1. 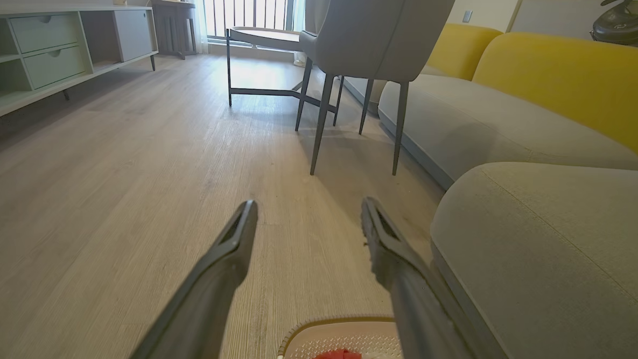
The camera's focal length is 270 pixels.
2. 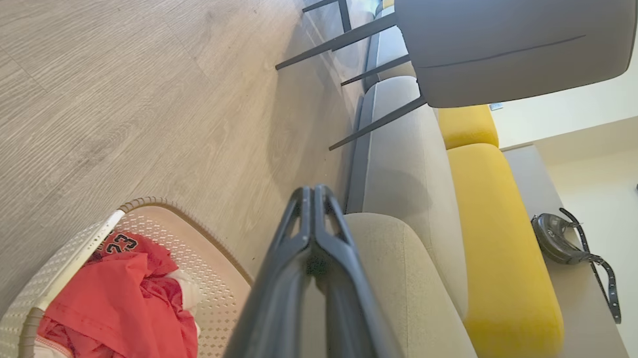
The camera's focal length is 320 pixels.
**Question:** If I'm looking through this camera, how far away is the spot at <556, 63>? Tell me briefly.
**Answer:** 82.0 cm or so.

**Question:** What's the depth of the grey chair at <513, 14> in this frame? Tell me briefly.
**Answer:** Somewhere near 76.4 cm.

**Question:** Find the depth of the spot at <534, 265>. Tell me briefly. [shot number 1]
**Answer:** Looks like 43.1 cm.

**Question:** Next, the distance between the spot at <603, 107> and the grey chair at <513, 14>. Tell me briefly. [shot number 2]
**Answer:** 211.2 cm or so.

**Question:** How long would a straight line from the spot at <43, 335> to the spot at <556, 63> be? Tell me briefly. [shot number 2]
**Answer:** approx 115.7 cm

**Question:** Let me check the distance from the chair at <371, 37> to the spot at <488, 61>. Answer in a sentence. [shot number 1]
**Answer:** It comes to 127.6 cm.

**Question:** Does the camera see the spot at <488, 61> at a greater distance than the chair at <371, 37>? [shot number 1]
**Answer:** Yes.

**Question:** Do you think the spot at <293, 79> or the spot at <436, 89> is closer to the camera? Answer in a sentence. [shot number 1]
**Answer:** The spot at <436, 89> is the nearer one.

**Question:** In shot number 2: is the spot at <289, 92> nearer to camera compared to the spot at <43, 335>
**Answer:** No.

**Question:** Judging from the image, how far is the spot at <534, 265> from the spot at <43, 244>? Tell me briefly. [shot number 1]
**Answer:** Estimated: 113.4 cm.

